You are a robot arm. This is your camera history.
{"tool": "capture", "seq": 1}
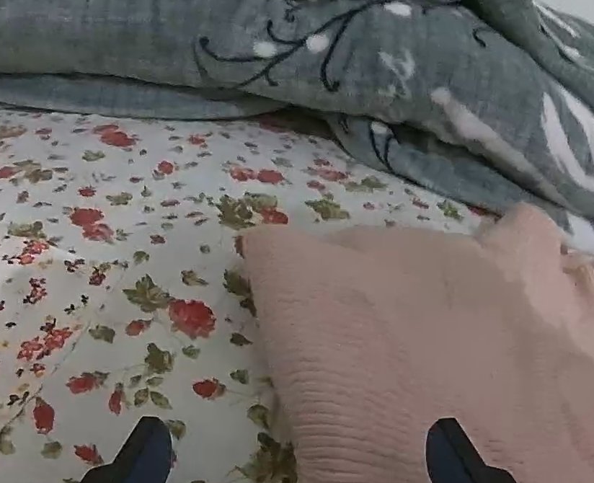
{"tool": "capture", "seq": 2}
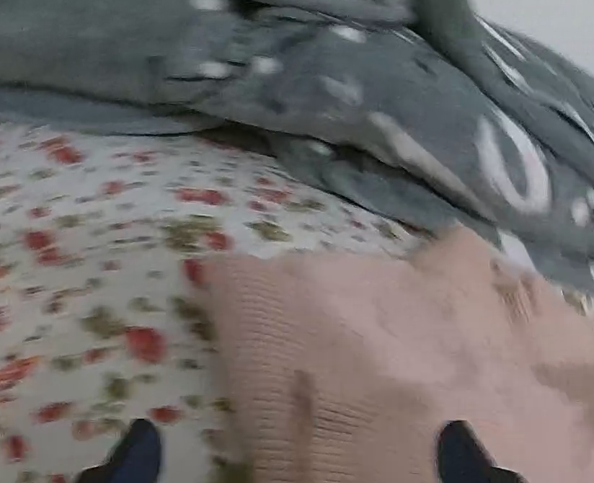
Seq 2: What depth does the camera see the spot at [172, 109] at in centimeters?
32.3
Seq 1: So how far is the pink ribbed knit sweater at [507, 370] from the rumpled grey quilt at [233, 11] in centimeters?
26.6
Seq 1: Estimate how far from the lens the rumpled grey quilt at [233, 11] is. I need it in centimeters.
27.0
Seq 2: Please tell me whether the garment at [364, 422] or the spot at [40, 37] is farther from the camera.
spot at [40, 37]
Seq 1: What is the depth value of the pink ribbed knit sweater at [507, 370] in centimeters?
15.1
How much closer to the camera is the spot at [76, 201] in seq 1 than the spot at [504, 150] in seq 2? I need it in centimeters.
10.2
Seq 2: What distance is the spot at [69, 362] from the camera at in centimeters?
15.4
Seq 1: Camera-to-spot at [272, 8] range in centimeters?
27.7
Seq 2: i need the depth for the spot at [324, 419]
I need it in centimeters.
14.7
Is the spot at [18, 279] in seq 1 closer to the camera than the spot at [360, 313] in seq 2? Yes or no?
Yes
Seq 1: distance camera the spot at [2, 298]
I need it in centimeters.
15.3
